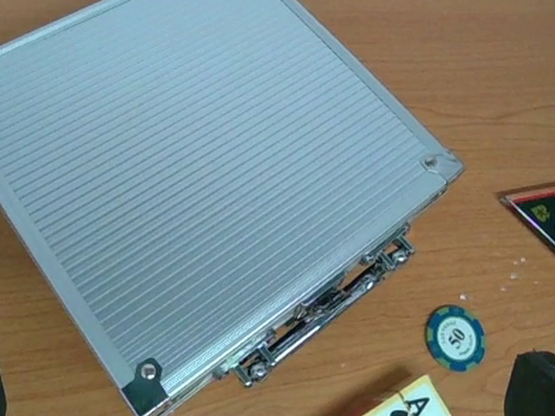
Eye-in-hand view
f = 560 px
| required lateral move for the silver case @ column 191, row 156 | left |
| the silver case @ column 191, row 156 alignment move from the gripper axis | left 3.1 centimeters, down 3.1 centimeters |
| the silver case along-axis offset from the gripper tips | 18.4 centimeters |
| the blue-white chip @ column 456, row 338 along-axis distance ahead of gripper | 20.1 centimeters |
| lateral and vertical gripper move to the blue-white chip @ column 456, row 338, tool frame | right 12.6 centimeters, down 15.9 centimeters |
